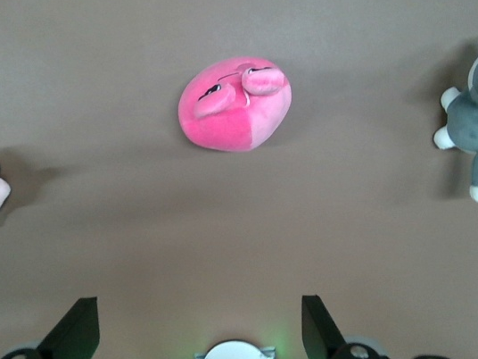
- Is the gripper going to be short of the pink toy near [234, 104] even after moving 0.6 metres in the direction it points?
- no
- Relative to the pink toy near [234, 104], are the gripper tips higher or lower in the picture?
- lower
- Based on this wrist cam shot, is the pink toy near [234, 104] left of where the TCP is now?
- no
